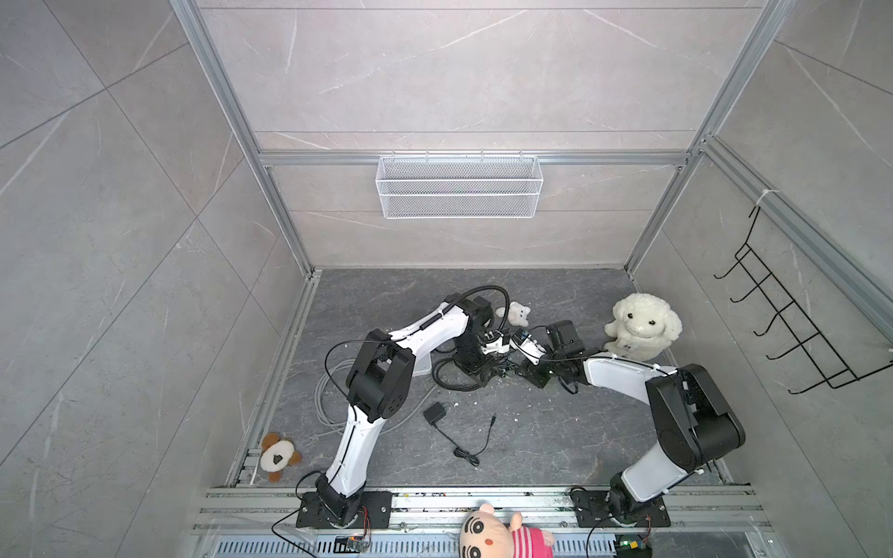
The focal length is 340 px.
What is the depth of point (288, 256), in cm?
115.7
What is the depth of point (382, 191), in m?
0.902
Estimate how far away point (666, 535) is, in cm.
72.0
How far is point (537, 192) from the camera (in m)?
0.897
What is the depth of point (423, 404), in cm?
90.3
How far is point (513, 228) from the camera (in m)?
1.146
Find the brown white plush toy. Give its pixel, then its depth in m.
(278, 454), 0.799 m
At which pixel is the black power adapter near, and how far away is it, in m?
(435, 412), 0.875 m
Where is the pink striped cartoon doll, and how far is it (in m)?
(484, 531), 0.659 m
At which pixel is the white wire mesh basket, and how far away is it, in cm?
(458, 191), 96.3 cm
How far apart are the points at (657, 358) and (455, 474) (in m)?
0.667
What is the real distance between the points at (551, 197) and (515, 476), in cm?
79.5
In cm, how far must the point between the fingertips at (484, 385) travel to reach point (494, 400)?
6.8
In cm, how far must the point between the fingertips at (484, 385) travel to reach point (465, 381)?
8.3
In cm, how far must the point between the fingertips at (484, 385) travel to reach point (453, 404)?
10.3
